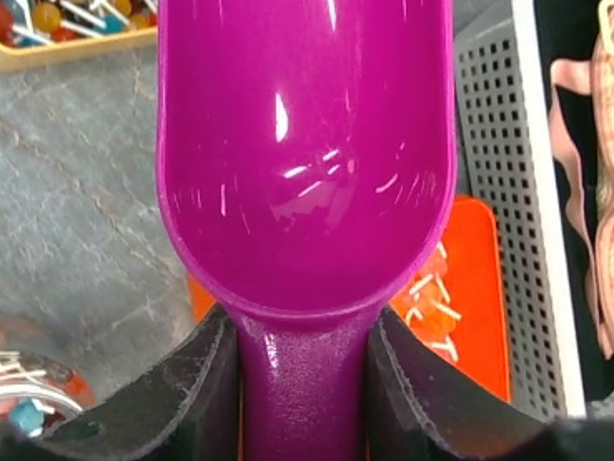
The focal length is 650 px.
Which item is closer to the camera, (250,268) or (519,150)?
(250,268)

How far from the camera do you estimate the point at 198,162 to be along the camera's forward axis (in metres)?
0.129

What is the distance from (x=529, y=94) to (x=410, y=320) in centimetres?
16.8

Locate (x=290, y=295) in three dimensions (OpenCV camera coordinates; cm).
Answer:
(-0.3, 1.2, 11.8)

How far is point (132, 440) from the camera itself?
0.071m

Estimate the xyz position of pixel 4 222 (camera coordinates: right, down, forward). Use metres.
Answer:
(-0.152, -0.004, 0.326)

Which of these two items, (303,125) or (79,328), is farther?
(79,328)

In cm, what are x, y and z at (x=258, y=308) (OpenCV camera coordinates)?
(-0.8, 1.4, 11.5)

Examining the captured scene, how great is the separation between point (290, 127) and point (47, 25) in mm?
235

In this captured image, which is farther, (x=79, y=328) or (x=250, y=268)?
(x=79, y=328)

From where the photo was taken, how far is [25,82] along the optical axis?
32.7 centimetres

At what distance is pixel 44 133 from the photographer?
0.333 meters

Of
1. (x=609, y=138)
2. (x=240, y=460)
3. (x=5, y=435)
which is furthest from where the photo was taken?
(x=609, y=138)

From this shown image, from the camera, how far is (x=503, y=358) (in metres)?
0.416

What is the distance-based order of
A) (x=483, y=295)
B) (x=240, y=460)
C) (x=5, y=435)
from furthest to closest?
(x=483, y=295)
(x=240, y=460)
(x=5, y=435)

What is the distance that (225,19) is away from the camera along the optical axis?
129 mm

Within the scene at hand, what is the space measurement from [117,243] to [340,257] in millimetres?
254

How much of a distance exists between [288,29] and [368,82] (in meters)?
0.019

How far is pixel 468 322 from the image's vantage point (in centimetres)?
44.3

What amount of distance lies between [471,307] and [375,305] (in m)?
0.341

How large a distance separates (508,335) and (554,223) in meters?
0.113

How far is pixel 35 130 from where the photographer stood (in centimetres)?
33.1

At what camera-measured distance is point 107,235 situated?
0.351 meters
